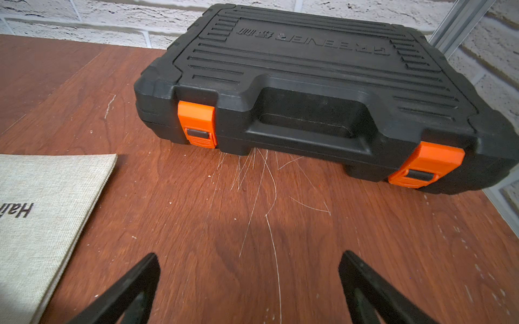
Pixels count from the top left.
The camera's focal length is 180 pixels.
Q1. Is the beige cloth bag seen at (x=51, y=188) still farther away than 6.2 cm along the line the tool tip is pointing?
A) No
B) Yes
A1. B

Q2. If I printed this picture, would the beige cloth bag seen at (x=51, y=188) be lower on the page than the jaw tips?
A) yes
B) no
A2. B

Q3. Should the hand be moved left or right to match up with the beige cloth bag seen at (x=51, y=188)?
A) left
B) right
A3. A

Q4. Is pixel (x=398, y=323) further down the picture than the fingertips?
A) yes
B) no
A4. A

